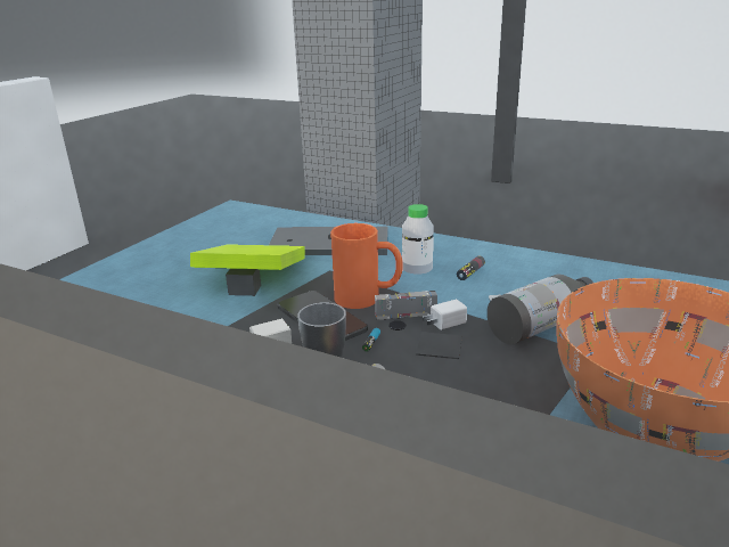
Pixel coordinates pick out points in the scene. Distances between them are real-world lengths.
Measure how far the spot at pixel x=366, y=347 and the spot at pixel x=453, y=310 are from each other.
About 13.3 centimeters
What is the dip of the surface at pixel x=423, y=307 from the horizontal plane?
About 90°
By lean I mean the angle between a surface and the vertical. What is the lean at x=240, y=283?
About 0°
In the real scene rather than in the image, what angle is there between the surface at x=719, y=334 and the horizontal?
About 71°
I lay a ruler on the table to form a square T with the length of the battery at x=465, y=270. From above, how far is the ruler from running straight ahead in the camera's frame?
About 54°
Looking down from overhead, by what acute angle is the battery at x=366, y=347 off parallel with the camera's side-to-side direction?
About 70°
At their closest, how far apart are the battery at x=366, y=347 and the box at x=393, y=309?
About 3.6 centimeters
